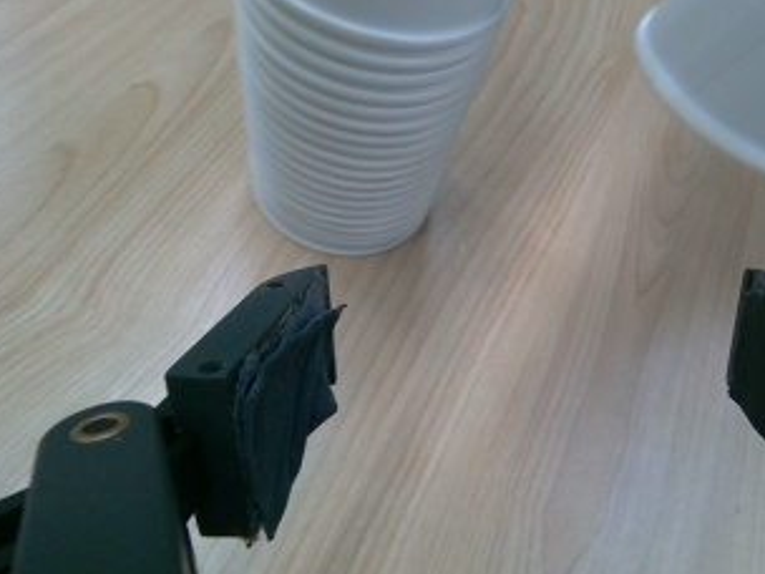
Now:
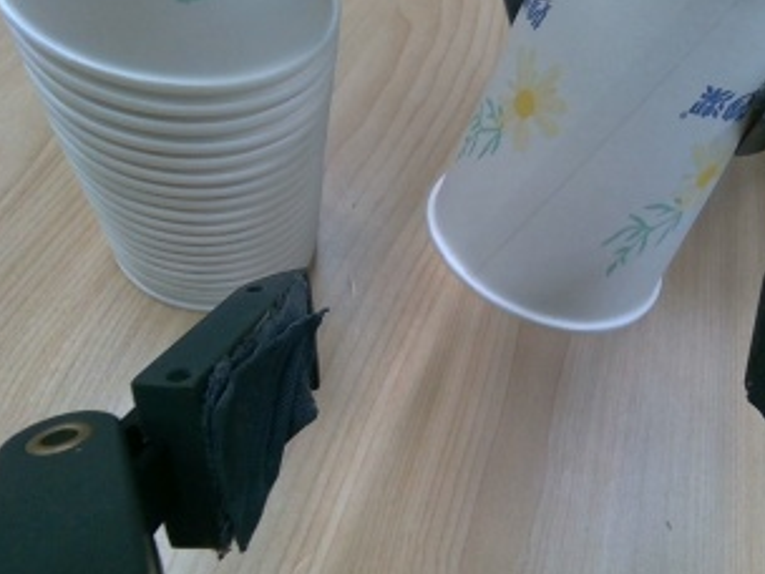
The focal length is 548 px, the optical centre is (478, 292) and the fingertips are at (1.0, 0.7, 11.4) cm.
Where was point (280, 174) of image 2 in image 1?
[429, 133]
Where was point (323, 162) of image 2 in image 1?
[458, 128]
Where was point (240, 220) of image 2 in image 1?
[385, 170]
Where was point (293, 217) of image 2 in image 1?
[430, 174]
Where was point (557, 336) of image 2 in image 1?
[646, 316]
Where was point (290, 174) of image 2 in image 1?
[437, 134]
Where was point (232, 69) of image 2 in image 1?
[412, 27]
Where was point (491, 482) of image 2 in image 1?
[577, 444]
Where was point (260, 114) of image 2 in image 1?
[426, 74]
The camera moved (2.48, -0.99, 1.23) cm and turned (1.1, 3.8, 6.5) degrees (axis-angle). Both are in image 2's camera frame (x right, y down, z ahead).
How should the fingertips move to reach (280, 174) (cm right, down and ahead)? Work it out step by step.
Same point in image 1: (429, 133)
Lens distortion: small
Corrected for the turn = (429, 133) rotated by (-1.1, -3.8, -6.5) degrees = (375, 152)
Disparity in x = 375 - 280 = 95 px
Pixels from centre = 375 - 478 = -103 px
Depth = (focal length · move right - pixels from centre · move ahead) / disparity = (548 · 2.48 - (-103) · 1.23) / 95 = (1359.04 - (-126.69)) / 95 = 1485.73 / 95 = 15.6 cm
Right of the camera = (x - centre x) · depth / focal length = (280 - 478) · 15.6 / 548 = -5.6 cm
Down from the camera = (y - centre y) · depth / focal length = (174 - 292) · 15.6 / 548 = -3.4 cm
Offset = (right, down, depth) - fingertips = (-5.6, -3.4, 15.6) - (1.0, 0.7, 11.4) = (-6.6, -4.1, 4.2) cm
Is that point where the fingertips would close? no
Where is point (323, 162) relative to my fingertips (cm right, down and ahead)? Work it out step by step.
Same point in image 1: (458, 128)
Lens distortion: small
Corrected for the turn = (458, 128) rotated by (-1.1, -3.8, -6.5) degrees = (404, 144)
Disparity in x = 404 - 323 = 81 px
Pixels from centre = 404 - 478 = -74 px
Depth = (focal length · move right - pixels from centre · move ahead) / disparity = (548 · 2.48 - (-74) · 1.23) / 81 = (1359.04 - (-91.02)) / 81 = 1450.06 / 81 = 17.9 cm
Right of the camera = (x - centre x) · depth / focal length = (323 - 478) · 17.9 / 548 = -5.1 cm
Down from the camera = (y - centre y) · depth / focal length = (162 - 292) · 17.9 / 548 = -4.2 cm
Offset = (right, down, depth) - fingertips = (-5.1, -4.2, 17.9) - (1.0, 0.7, 11.4) = (-6.1, -4.9, 6.5) cm
Is that point where the fingertips would close? no
